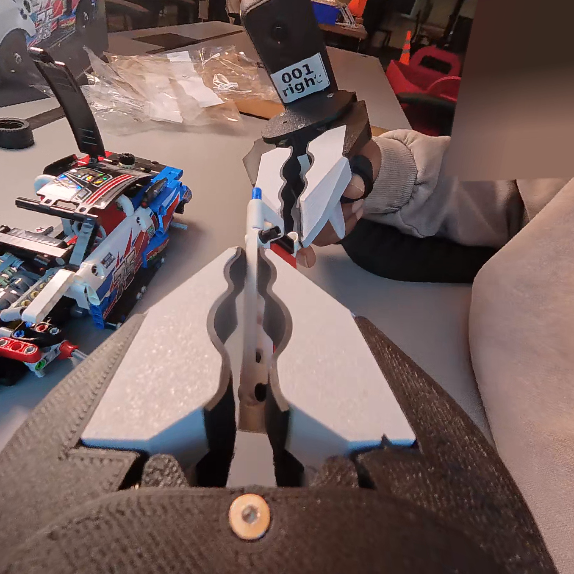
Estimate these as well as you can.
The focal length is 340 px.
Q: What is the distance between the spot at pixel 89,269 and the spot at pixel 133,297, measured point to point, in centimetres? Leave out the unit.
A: 4.9
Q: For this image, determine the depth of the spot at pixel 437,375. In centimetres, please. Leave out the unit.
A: 27.2
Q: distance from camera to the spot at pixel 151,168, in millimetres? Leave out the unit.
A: 316
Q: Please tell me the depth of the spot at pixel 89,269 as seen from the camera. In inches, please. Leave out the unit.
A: 8.0
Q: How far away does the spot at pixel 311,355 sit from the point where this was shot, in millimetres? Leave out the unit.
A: 84
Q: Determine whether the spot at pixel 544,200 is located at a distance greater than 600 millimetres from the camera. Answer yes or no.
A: No
